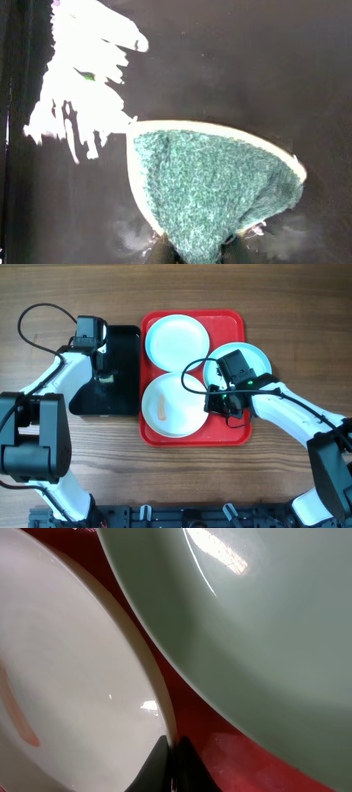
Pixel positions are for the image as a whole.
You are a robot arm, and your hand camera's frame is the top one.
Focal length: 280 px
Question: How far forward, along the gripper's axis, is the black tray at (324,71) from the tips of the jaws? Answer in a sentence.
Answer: Measured along the approach axis, the fingertips are short of the black tray at (324,71) by 3.3 centimeters.

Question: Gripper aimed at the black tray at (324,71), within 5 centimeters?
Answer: nope

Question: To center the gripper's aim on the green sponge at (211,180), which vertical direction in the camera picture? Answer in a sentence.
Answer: To point right at the green sponge at (211,180), the image-frame shift for the gripper is up.

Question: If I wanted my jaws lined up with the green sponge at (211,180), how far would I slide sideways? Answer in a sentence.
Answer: Lining my fingers up with the green sponge at (211,180) takes a sideways move of 0.4 centimeters to the right.

